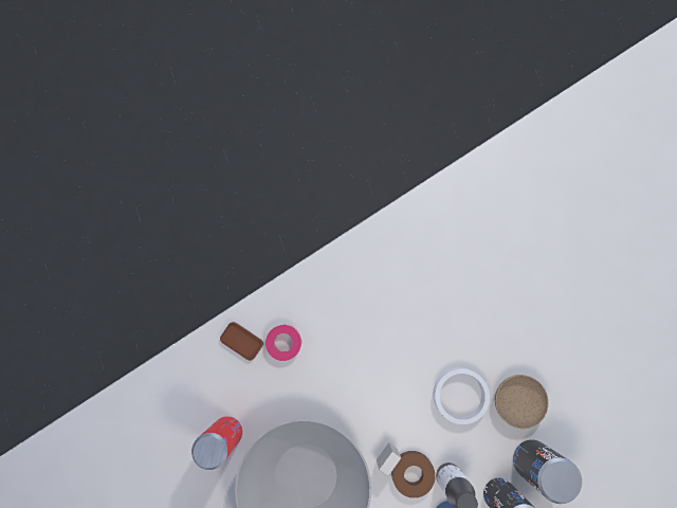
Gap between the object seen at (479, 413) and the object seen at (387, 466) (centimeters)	9
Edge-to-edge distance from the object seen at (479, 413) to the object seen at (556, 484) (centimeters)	8
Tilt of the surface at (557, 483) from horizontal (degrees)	0
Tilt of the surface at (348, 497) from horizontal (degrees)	49
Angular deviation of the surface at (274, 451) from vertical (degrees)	44
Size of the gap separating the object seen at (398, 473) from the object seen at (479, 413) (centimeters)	7
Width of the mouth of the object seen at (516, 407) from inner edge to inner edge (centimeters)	8
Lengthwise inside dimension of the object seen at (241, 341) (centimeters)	7
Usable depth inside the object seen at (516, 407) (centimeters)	3
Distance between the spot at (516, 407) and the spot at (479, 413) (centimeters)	7
